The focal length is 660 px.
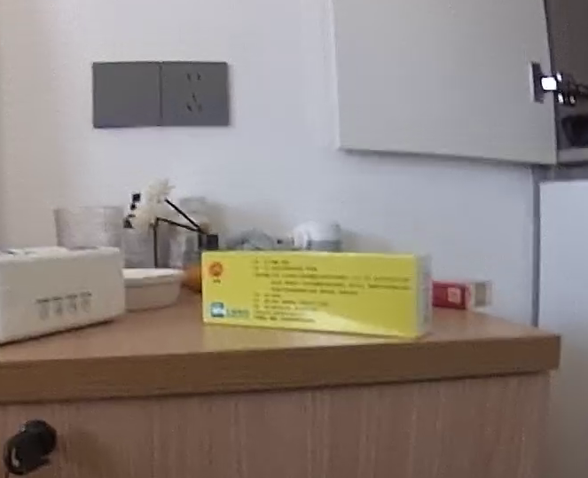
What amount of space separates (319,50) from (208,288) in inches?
20.01

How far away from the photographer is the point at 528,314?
98.1 centimetres

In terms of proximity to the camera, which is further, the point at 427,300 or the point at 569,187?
the point at 569,187

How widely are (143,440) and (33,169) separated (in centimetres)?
51.3

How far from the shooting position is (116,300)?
489 millimetres

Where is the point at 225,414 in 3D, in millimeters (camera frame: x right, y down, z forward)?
(-41, 106, 385)

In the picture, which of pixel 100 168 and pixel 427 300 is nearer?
pixel 427 300

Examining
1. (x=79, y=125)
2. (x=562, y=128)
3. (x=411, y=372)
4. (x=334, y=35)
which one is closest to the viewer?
(x=411, y=372)

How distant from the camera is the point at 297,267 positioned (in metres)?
0.448

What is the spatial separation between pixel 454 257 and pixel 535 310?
0.553ft

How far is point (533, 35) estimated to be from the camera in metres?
0.943

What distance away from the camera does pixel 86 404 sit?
1.192 ft

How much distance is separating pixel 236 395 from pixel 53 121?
0.538 meters

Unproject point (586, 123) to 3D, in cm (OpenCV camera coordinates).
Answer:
(44.3, -18.7, 91.7)

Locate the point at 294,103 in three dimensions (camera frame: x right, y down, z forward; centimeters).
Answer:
(0.3, -18.3, 87.1)

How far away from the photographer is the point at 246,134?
2.800 feet

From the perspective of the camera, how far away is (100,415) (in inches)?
14.40

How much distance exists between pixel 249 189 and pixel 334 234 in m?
0.127

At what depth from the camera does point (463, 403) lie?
0.424 meters

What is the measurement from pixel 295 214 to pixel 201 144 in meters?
0.154

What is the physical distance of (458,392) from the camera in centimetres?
42.3

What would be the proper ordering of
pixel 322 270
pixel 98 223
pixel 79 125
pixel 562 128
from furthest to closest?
pixel 562 128 → pixel 79 125 → pixel 98 223 → pixel 322 270

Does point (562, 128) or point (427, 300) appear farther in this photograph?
point (562, 128)
